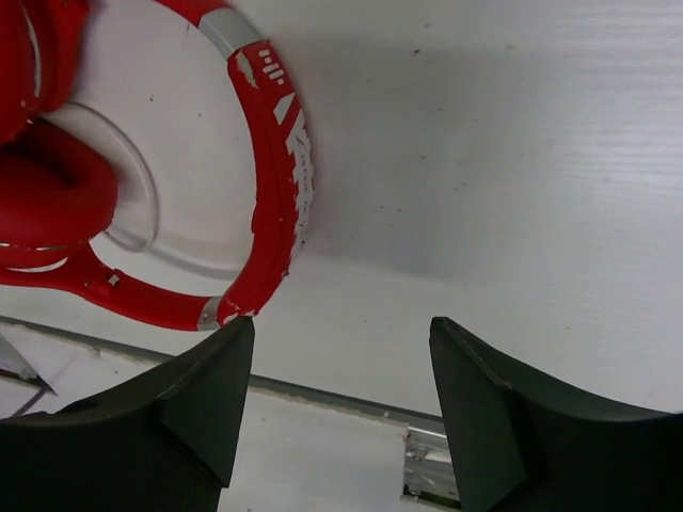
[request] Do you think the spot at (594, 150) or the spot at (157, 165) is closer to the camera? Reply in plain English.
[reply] The nearer one is the spot at (594, 150).
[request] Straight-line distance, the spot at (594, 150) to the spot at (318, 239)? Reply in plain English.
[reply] ~12.8 cm
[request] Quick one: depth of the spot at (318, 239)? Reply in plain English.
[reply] About 21.9 cm.
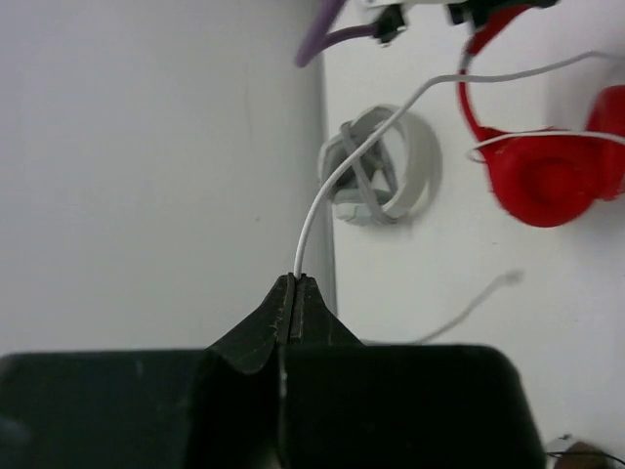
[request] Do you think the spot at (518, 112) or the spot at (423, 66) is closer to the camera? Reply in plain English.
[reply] The nearer one is the spot at (518, 112).
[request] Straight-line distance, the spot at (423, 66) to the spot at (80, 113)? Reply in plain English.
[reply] ~53.6 cm
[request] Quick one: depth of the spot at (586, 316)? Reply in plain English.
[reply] About 40.8 cm.
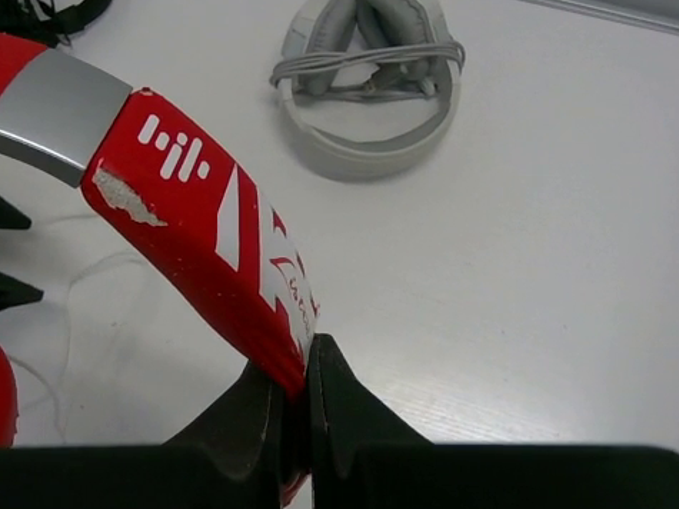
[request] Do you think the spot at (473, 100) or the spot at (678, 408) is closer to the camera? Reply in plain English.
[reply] The nearer one is the spot at (678, 408).
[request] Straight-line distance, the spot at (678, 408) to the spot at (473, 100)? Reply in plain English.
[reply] ~34.9 cm
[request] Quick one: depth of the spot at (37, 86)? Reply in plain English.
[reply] About 8.2 cm.
